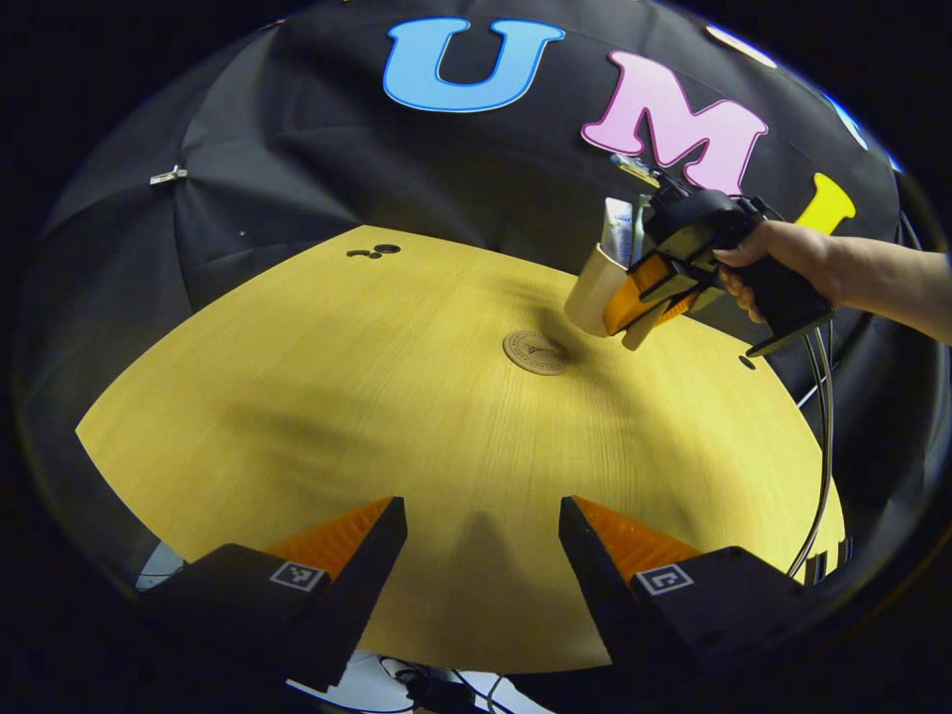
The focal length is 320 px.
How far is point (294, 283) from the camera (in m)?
0.409
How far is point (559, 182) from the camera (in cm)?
50.9
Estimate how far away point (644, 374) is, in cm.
41.6
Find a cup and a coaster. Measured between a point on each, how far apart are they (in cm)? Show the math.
Cup: pixel (592, 290), depth ≈ 31.3 cm
Coaster: pixel (535, 352), depth ≈ 40.1 cm
Gap in the image plane ≈ 8.7 cm
Depth gap = 40.1 - 31.3 = 8.8 cm
Total distance = √(gap in the image plane² + depth gap²) = √(8.7² + 8.8²) = 12.4 cm
